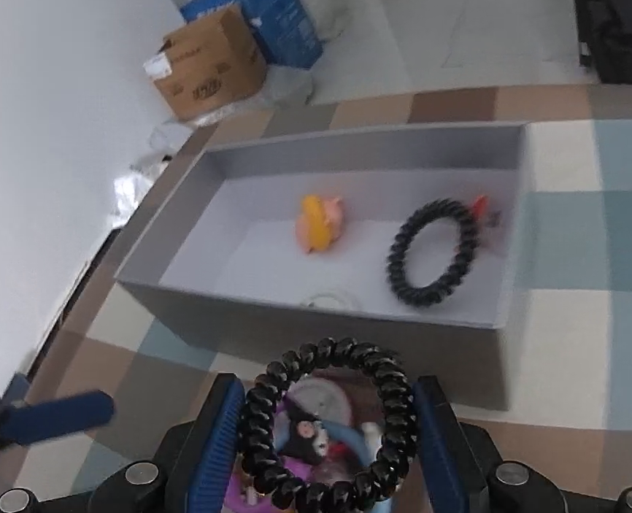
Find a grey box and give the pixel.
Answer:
(390, 338)

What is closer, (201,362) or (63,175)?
(201,362)

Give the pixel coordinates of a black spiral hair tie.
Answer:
[436,253]

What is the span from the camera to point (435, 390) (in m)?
0.106

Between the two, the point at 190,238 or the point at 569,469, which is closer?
the point at 569,469

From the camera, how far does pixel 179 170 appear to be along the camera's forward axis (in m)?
0.388

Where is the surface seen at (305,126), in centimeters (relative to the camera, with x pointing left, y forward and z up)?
(0.9, 35.0, 10.4)

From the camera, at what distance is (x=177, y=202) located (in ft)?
0.795

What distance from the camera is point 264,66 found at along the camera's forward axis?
119.5 cm

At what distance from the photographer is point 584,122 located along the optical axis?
0.231 m

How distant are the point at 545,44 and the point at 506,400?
1.222 metres

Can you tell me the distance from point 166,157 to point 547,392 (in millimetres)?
1220

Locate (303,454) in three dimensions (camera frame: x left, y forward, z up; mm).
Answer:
(5, 141, -67)

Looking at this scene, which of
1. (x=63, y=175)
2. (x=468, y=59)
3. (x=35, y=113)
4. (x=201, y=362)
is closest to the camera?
(x=201, y=362)

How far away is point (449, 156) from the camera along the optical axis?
0.192 meters

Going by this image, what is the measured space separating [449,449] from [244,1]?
1.340 metres

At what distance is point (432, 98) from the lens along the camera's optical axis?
308 millimetres

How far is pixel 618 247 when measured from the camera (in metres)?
0.175

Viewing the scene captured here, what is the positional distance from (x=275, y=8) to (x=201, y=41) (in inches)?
12.68
